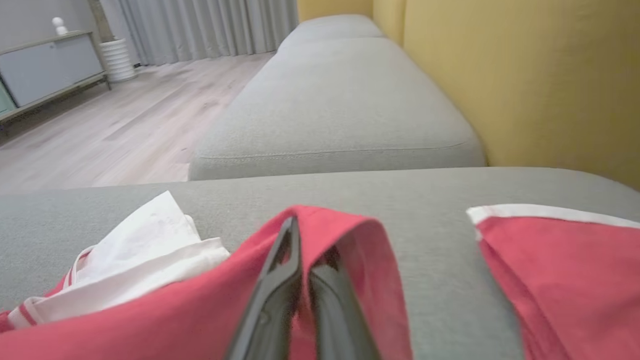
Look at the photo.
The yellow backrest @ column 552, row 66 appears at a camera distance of 43 cm.
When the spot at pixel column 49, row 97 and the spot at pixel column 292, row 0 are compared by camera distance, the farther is the spot at pixel column 292, row 0.
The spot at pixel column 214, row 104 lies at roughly 197 cm from the camera.
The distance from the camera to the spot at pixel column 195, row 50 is 348 cm.
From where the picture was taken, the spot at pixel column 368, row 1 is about 236 cm away.
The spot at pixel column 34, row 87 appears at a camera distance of 191 cm.
